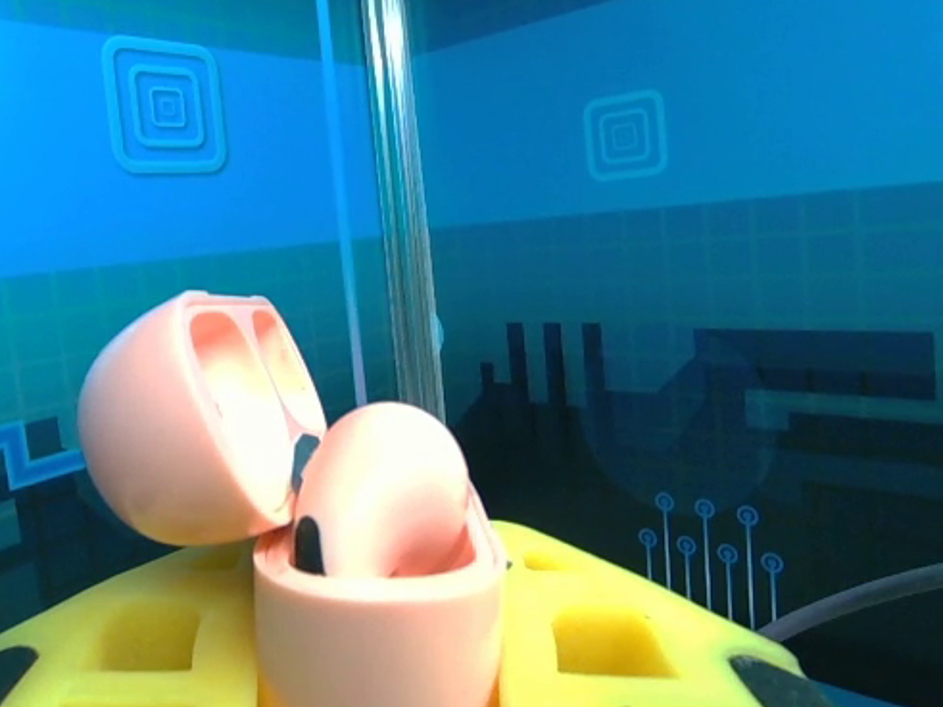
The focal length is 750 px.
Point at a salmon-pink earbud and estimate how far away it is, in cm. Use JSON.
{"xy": [383, 494], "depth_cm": 6.6}
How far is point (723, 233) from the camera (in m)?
0.637
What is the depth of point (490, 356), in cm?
81.5
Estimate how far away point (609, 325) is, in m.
0.718
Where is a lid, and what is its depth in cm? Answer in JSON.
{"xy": [200, 402], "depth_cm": 6.8}
